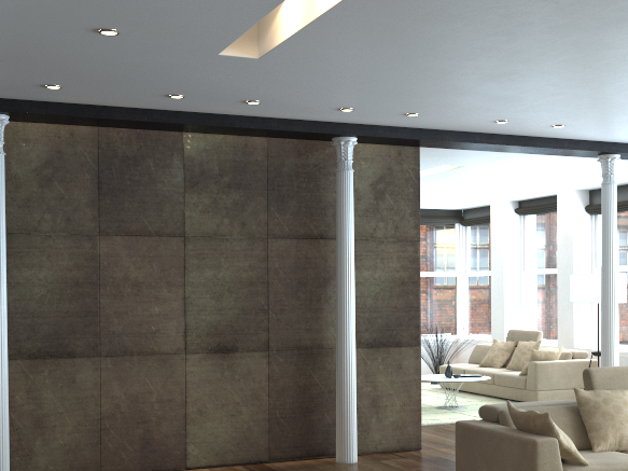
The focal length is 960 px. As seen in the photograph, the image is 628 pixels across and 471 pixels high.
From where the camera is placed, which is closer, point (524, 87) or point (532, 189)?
point (524, 87)

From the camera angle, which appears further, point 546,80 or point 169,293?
point 169,293

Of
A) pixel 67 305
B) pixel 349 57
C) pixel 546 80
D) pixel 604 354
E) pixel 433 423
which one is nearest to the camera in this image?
pixel 349 57

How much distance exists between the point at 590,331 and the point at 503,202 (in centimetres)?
279

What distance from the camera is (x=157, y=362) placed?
8103 mm

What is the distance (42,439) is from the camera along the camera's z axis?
25.3 feet

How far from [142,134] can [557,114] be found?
3491 mm

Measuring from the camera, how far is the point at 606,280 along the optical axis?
959 centimetres

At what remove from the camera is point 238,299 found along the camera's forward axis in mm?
8400

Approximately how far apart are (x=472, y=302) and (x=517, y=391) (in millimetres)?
4618

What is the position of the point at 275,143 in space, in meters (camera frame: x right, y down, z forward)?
(-0.34, -0.81, 8.62)

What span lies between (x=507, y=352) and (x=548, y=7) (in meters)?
9.35

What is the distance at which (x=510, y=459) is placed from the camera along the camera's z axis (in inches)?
241

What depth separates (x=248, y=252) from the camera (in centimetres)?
846

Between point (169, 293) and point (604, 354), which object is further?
point (604, 354)

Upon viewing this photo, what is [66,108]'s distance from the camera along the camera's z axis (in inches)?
296

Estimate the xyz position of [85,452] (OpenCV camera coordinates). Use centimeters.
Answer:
(-188, 178, 784)

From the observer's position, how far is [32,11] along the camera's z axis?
5.12m

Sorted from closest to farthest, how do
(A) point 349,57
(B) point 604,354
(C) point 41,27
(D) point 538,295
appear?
(C) point 41,27, (A) point 349,57, (B) point 604,354, (D) point 538,295

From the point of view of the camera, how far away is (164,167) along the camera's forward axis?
27.0 feet

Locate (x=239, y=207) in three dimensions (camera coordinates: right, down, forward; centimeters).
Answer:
(-65, -24, 846)

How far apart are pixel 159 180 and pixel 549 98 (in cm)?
328

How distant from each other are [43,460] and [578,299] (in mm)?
6934
